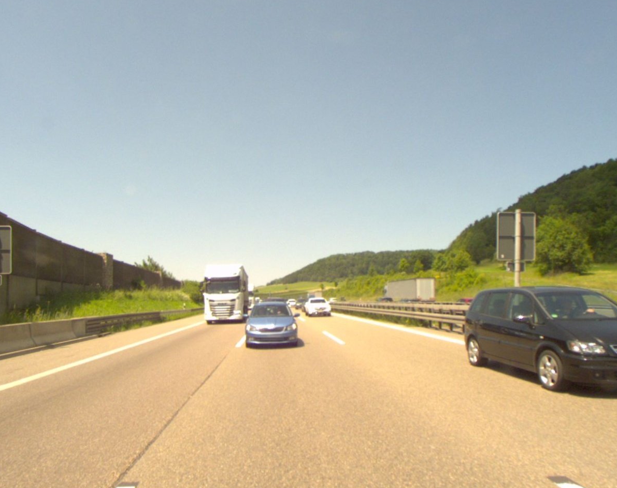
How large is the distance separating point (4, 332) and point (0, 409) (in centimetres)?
816

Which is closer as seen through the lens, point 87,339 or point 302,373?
point 302,373

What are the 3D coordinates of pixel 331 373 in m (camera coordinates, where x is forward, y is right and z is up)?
(10.00, 0.45, -2.84)

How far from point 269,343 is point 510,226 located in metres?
9.03

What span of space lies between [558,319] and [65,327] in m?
17.0

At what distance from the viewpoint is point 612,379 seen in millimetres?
7020

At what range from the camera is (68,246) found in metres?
32.5

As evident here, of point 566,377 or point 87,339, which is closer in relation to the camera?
point 566,377

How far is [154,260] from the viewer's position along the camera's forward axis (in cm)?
7797

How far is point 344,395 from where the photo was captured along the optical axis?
25.4 ft

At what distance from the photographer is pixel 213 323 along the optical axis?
3130cm

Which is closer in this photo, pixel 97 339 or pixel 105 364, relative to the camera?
pixel 105 364

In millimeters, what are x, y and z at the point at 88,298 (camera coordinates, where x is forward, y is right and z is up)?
(32426, -15912, -3990)

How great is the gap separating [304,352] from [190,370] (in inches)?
168

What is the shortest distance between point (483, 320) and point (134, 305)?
37.1 meters

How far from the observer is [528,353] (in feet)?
26.8

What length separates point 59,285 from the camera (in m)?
30.3

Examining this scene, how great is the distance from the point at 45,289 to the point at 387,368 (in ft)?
80.9

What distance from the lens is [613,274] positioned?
272 ft

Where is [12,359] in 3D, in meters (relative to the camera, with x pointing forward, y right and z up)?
(13.26, -9.00, -3.47)

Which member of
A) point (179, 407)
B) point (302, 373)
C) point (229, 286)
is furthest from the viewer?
point (229, 286)

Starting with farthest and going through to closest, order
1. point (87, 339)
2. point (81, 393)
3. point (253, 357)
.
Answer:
point (87, 339) → point (253, 357) → point (81, 393)

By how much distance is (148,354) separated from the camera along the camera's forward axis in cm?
1402
